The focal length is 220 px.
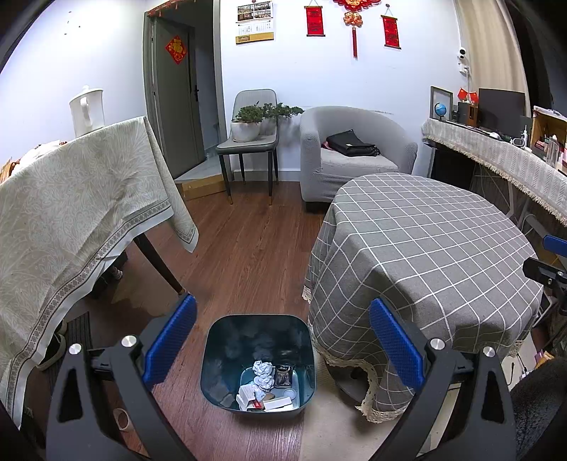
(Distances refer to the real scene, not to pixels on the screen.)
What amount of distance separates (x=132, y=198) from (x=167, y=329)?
484 millimetres

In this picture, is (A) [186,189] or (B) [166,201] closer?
(B) [166,201]

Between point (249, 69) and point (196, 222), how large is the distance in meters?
1.302

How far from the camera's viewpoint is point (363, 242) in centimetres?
27.9

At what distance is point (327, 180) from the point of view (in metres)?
1.201

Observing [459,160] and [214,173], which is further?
[214,173]

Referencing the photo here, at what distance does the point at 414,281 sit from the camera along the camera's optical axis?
0.212 m

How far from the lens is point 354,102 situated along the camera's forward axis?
56.49 inches

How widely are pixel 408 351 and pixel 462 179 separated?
197.8cm

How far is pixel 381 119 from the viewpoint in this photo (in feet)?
4.241

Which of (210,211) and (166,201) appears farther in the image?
(210,211)

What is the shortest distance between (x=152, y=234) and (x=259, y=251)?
0.787 meters

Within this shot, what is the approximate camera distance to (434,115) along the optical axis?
1.289 m

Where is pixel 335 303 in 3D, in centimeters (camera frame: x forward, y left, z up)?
(31.3, -8.1, -10.4)

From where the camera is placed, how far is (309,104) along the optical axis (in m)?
1.504

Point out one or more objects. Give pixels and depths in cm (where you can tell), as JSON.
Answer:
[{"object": "black bag", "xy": [351, 144], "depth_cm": 131.8}, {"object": "white jug", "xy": [87, 111]}, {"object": "wood floor", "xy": [245, 245], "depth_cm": 114.7}, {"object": "plant", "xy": [248, 118], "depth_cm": 125.1}]

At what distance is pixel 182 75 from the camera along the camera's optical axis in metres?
1.878

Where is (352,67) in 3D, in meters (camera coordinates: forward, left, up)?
(1.268, -0.553, 1.306)
